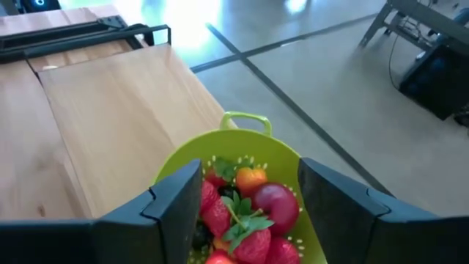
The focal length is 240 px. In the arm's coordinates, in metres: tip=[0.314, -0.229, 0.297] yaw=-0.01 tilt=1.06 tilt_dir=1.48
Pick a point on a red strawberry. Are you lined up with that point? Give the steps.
Red strawberry: at (279, 245)
Spot straight below the gripper: (227, 235)
Offset right in the picture ≈ 0.040 m
Offset up in the picture ≈ -0.007 m
Picture right, in the arm's axes = (cos(yaw), sin(yaw)) = (cos(-0.01), sin(-0.01)) = (1.000, -0.010)
Picture up, in the arm's axes = (-sin(yaw), cos(yaw)) = (0.010, 1.000)
Move = offset right * picture right + offset up * picture up = 0.040 * (1.000, -0.010) + (-0.007) * (0.010, 1.000) = (0.040, -0.007) m
New position = tip + move = (0.314, -0.229) + (0.040, -0.007) = (0.354, -0.236) m
Distance to move = sqrt(0.040^2 + (-0.007)^2) = 0.041 m
Lined up (within 0.02 m)? 0.041 >= 0.02, so no
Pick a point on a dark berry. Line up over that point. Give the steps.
Dark berry: at (202, 237)
Spot straight below the gripper: (227, 235)
Offset right in the picture ≈ -0.019 m
Offset up in the picture ≈ 0.005 m
Picture right, in the arm's axes = (cos(yaw), sin(yaw)) = (cos(-0.01), sin(-0.01)) = (1.000, -0.010)
Picture up, in the arm's axes = (-sin(yaw), cos(yaw)) = (0.010, 1.000)
Move = offset right * picture right + offset up * picture up = -0.019 * (1.000, -0.010) + 0.005 * (0.010, 1.000) = (-0.019, 0.005) m
New position = tip + move = (0.314, -0.229) + (-0.019, 0.005) = (0.295, -0.224) m
Distance to move = sqrt((-0.019)^2 + 0.005^2) = 0.01965 m
Lined up to begin with (within 0.02 m)? 0.01965 < 0.02, so yes
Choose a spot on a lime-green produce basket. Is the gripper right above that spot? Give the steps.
Lime-green produce basket: at (230, 143)
Spot straight below the gripper: (227, 235)
Offset right in the picture ≈ 0.002 m
Offset up in the picture ≈ 0.090 m
Picture right, in the arm's axes = (cos(yaw), sin(yaw)) = (cos(-0.01), sin(-0.01)) = (1.000, -0.010)
Picture up, in the arm's axes = (-sin(yaw), cos(yaw)) = (0.010, 1.000)
Move = offset right * picture right + offset up * picture up = 0.002 * (1.000, -0.010) + 0.090 * (0.010, 1.000) = (0.003, 0.090) m
New position = tip + move = (0.314, -0.229) + (0.003, 0.090) = (0.317, -0.139) m
Distance to move = sqrt(0.003^2 + 0.090^2) = 0.090 m
Lined up (within 0.02 m)? 0.090 >= 0.02, so no
